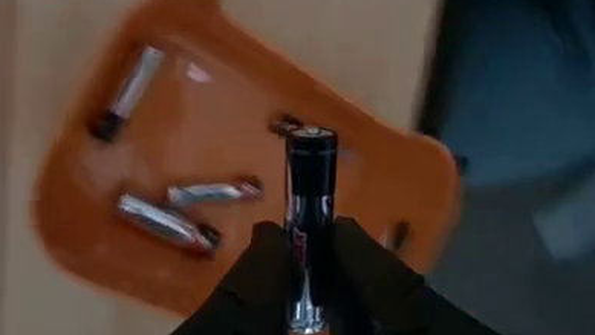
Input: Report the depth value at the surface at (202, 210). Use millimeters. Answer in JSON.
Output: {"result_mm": 225}
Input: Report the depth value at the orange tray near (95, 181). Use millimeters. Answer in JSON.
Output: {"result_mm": 199}
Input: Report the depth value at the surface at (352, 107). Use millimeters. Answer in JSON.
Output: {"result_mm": 214}
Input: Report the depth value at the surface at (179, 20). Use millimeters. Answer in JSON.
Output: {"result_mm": 190}
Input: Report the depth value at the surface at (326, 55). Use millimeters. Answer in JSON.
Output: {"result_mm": 243}
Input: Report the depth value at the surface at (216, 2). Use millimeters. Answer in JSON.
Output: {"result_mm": 164}
